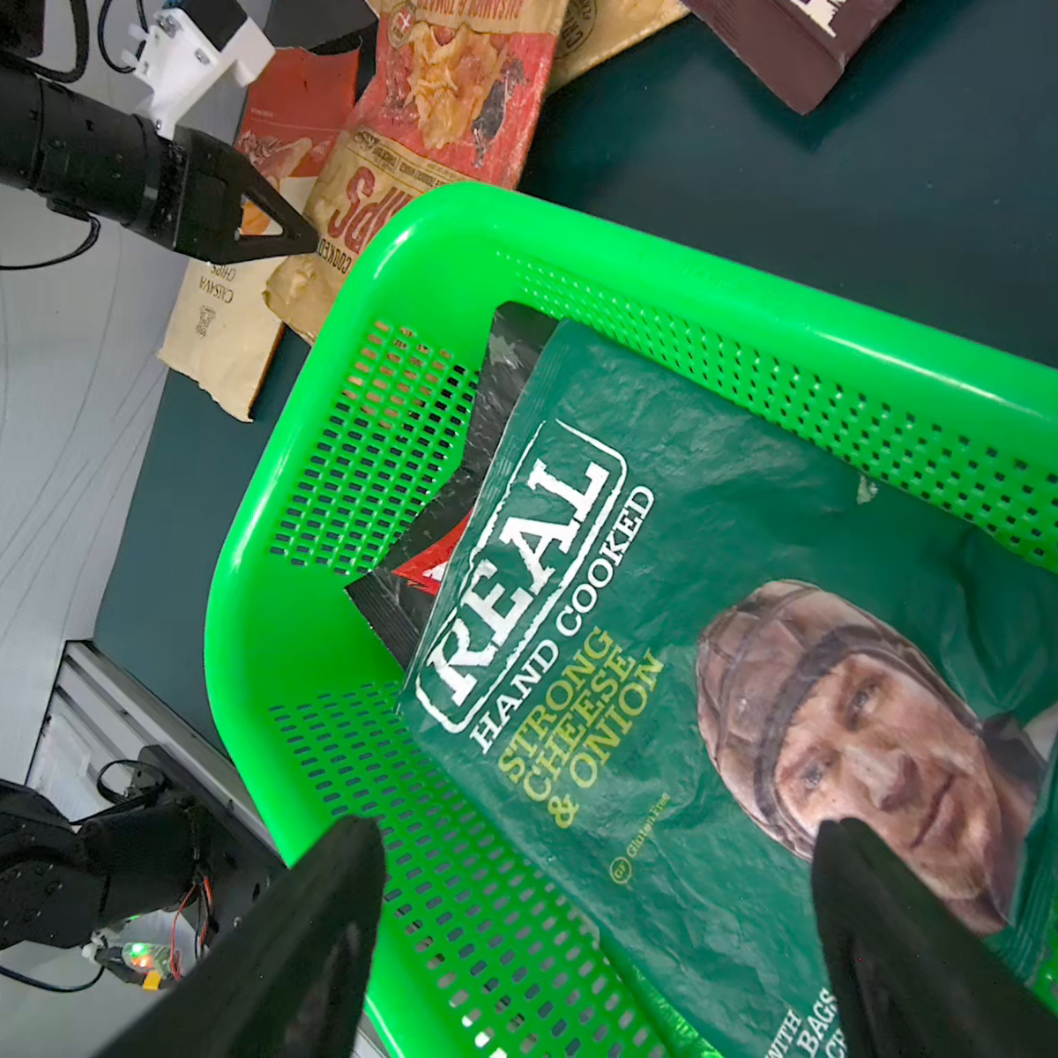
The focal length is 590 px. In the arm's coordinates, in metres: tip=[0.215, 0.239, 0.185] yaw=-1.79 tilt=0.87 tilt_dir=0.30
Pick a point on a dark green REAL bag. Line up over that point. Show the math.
Dark green REAL bag: pixel (636, 642)
Going straight down, the gripper lands at: (774, 771)
Offset right in the picture ≈ -0.051 m
Offset up in the picture ≈ 0.040 m
Picture right, in the arm's axes = (cos(yaw), sin(yaw)) = (cos(-1.79), sin(-1.79)) = (-0.217, -0.976)
Picture up, in the arm's axes = (-sin(yaw), cos(yaw)) = (0.976, -0.217)
Move = offset right * picture right + offset up * picture up = -0.051 * (-0.217, -0.976) + 0.040 * (0.976, -0.217) = (0.050, 0.041) m
Target = tip + move = (0.215, 0.239) + (0.050, 0.041) = (0.265, 0.280) m
Distance to move = sqrt(0.050^2 + 0.041^2) = 0.065 m
Lined up already (within 0.02 m)? 0.065 >= 0.02, so no
